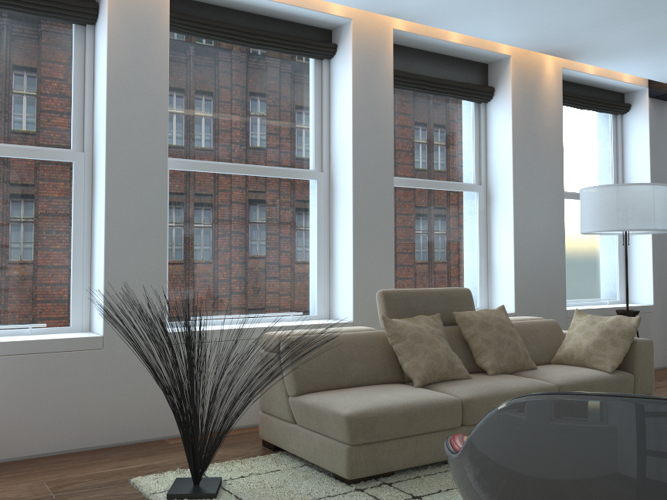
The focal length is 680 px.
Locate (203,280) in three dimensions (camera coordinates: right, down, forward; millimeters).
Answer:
(-930, 217, 4900)

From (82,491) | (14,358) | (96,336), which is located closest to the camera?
(82,491)

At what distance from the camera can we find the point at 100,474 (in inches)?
144

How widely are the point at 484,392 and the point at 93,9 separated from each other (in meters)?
3.42

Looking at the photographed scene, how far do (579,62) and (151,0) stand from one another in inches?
168

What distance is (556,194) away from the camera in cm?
646

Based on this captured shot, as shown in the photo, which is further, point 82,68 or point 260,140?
point 260,140

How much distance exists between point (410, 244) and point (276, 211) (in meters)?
1.32

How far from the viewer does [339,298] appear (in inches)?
211

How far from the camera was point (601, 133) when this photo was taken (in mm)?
7445

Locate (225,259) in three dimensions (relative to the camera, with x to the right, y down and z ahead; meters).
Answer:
(-0.79, 0.07, 4.99)

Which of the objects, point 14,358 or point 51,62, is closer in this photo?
point 14,358

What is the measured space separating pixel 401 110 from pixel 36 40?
2969 millimetres

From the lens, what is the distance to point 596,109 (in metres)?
7.23

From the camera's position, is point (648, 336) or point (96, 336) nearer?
point (96, 336)

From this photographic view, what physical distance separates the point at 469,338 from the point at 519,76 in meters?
2.87

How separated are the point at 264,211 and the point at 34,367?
6.42ft

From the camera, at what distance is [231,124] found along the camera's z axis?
5.08 m

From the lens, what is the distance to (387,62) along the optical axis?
541cm

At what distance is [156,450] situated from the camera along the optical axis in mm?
4127

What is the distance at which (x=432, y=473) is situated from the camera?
3.60m

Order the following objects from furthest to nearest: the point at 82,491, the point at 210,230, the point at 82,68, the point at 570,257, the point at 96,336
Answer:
1. the point at 570,257
2. the point at 210,230
3. the point at 82,68
4. the point at 96,336
5. the point at 82,491

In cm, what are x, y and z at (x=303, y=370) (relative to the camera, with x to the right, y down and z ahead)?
(-17, 68, 389)
